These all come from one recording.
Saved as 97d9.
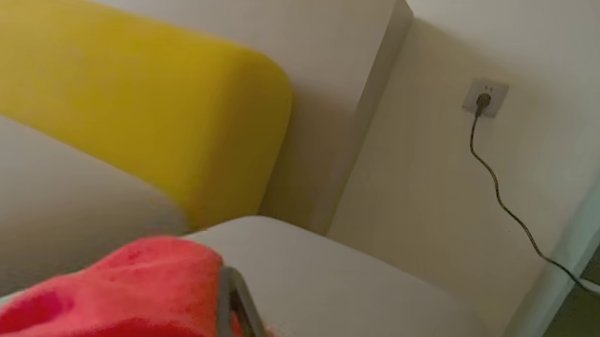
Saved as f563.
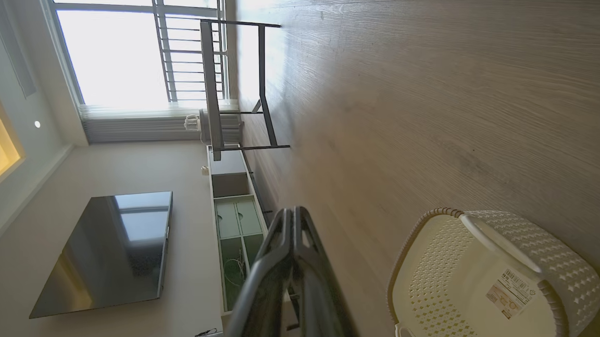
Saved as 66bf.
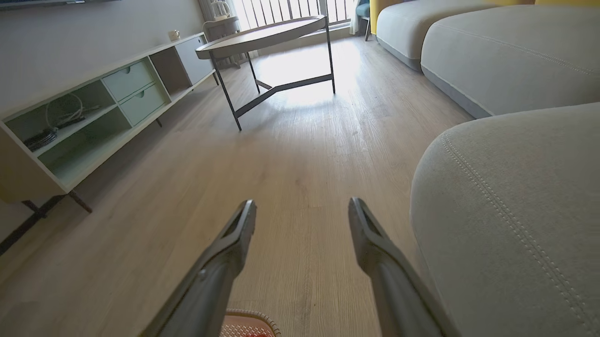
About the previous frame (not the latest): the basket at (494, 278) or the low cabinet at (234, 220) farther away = The low cabinet
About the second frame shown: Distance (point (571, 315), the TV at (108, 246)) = 224.1 cm
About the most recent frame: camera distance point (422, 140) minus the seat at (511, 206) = 69.1 cm
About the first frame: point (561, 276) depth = 113.8 cm
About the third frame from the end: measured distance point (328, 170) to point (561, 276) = 56.1 cm
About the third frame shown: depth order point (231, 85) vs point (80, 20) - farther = Point (231, 85)
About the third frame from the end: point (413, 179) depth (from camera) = 128.9 cm
